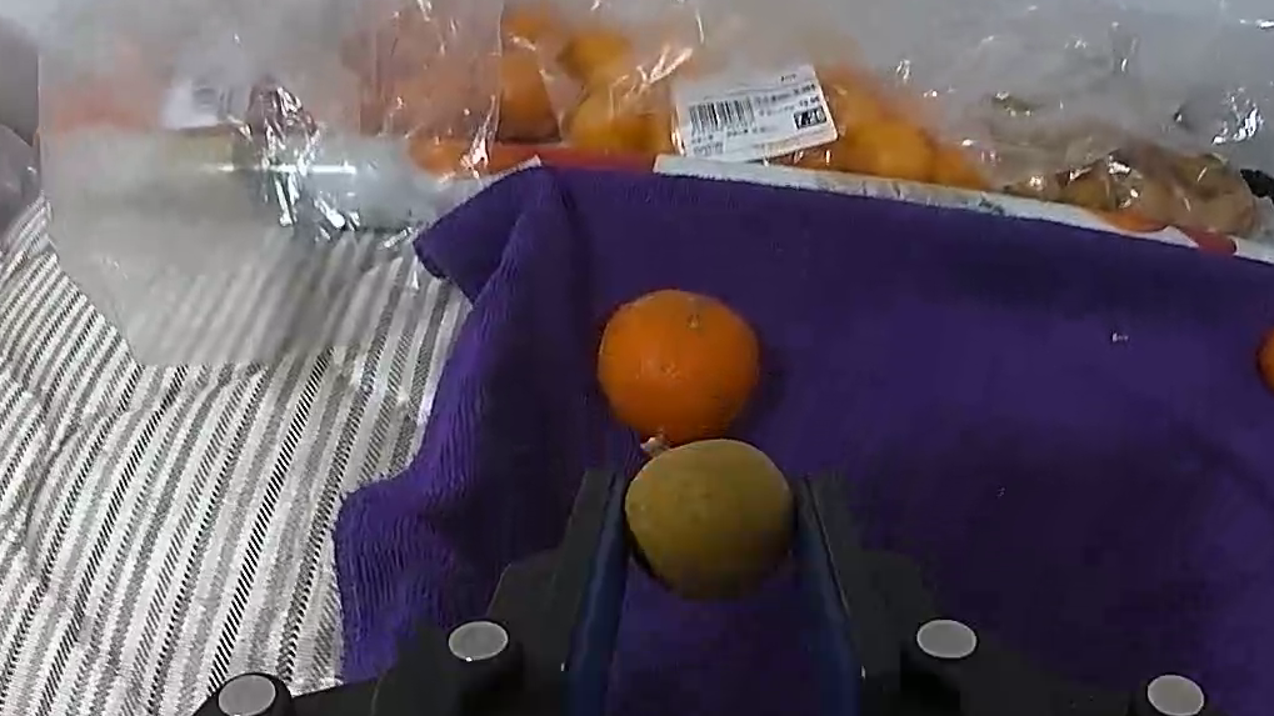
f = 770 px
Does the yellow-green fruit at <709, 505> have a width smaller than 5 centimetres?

yep

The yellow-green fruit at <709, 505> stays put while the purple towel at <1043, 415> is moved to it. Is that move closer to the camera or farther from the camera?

closer

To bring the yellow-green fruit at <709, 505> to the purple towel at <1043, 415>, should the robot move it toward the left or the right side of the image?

right

